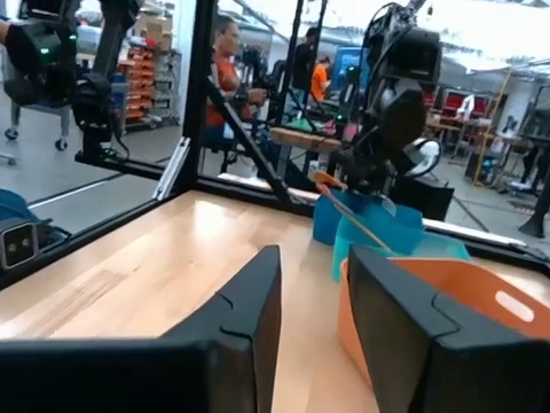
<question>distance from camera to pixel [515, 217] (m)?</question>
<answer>4.02</answer>
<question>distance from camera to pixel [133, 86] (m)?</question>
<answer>4.29</answer>
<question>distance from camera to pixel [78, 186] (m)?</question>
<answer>3.11</answer>
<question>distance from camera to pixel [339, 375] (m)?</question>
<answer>0.34</answer>
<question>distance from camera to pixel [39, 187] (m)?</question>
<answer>2.93</answer>
